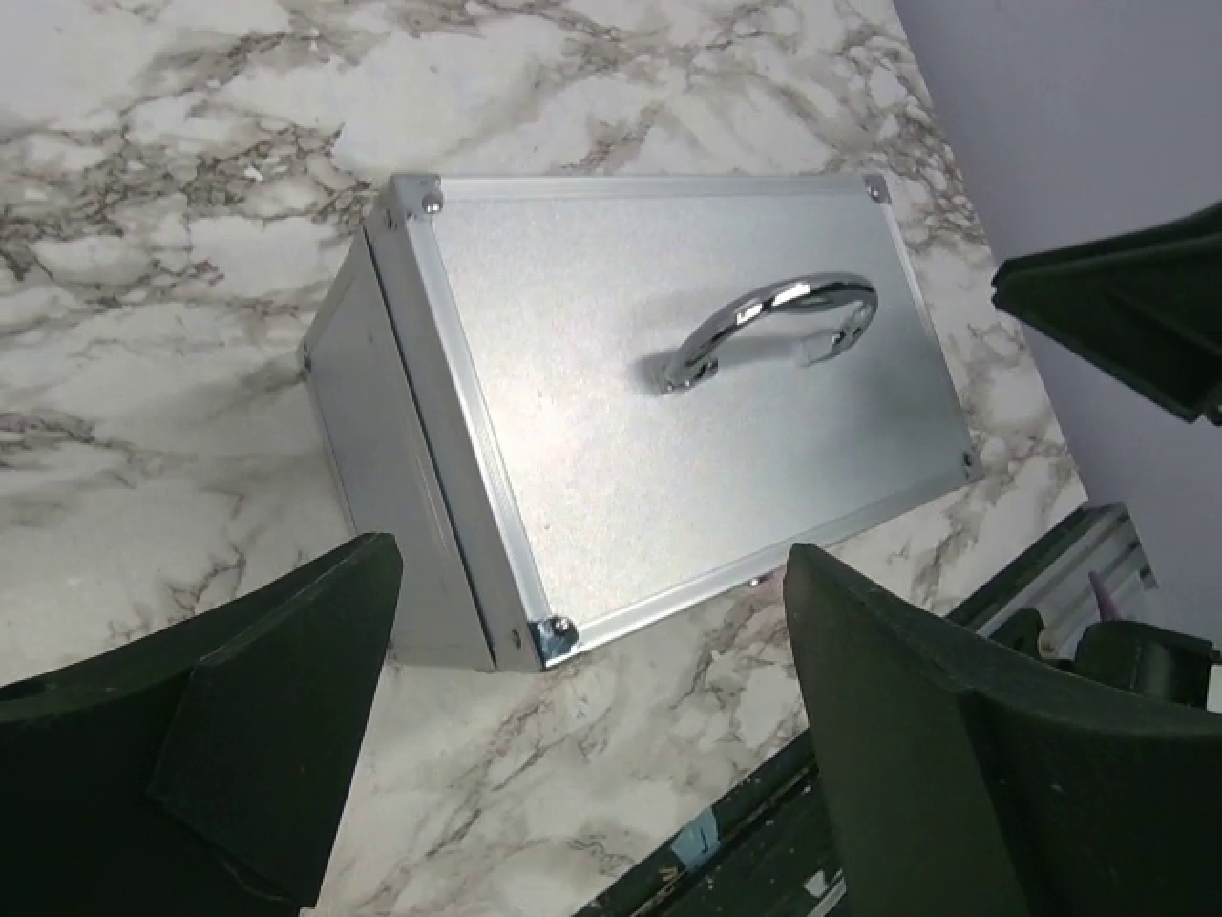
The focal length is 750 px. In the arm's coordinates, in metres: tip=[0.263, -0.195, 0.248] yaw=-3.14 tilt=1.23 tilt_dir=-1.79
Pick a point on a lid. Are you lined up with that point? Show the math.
Lid: pixel (669, 476)
Going straight down, the gripper lands at: (334, 633)
Gap right in the image ≈ 0.073 m
Gap up in the image ≈ 0.045 m
Image right, in the arm's axes = (cos(yaw), sin(yaw)) = (cos(-3.14), sin(-3.14)) = (-1.000, -0.002)
Image up, in the arm's axes = (-sin(yaw), cos(yaw)) = (0.002, -1.000)
Move = gap right × image right + gap up × image up = 0.073 × (-1.000, -0.002) + 0.045 × (0.002, -1.000) = (-0.073, -0.045) m
Goal = tip + move = (0.263, -0.195) + (-0.073, -0.045) = (0.190, -0.240) m
Distance to move = √((-0.073)² + (-0.045)²) = 0.086 m
Lined up (within 0.02 m)? 0.086 ≥ 0.02, so no
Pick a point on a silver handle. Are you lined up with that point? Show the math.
Silver handle: pixel (812, 295)
Going straight down, the gripper lands at: (334, 633)
Gap right in the image ≈ 0.102 m
Gap up in the image ≈ 0.102 m
Image right, in the arm's axes = (cos(yaw), sin(yaw)) = (cos(-3.14), sin(-3.14)) = (-1.000, -0.002)
Image up, in the arm's axes = (-sin(yaw), cos(yaw)) = (0.002, -1.000)
Move = gap right × image right + gap up × image up = 0.102 × (-1.000, -0.002) + 0.102 × (0.002, -1.000) = (-0.102, -0.102) m
Goal = tip + move = (0.263, -0.195) + (-0.102, -0.102) = (0.161, -0.297) m
Distance to move = √((-0.102)² + (-0.102)²) = 0.144 m
Lined up (within 0.02 m)? 0.144 ≥ 0.02, so no
